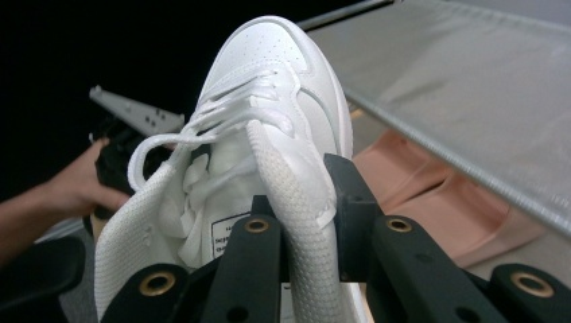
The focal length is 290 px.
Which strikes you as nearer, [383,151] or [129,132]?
[129,132]

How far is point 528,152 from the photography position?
203 millimetres

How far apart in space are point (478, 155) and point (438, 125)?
1.51 inches

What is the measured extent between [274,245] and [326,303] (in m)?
0.021

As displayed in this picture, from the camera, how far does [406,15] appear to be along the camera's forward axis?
1.305 ft

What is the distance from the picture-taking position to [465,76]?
278 millimetres

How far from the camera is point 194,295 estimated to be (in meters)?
0.060

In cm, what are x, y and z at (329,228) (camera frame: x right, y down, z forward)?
(1.2, 1.8, 7.8)

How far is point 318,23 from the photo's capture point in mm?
411

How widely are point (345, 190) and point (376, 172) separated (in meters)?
0.340

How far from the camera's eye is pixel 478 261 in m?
0.331

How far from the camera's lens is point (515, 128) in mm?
222

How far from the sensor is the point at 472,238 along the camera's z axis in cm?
32.2

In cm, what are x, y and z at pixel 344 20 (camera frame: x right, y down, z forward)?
(8.2, -19.5, 40.6)

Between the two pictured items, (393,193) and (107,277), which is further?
(393,193)

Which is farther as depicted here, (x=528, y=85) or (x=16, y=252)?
(x=16, y=252)

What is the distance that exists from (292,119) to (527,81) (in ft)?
0.885

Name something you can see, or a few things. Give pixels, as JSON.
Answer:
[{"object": "sneaker", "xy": [276, 66]}]
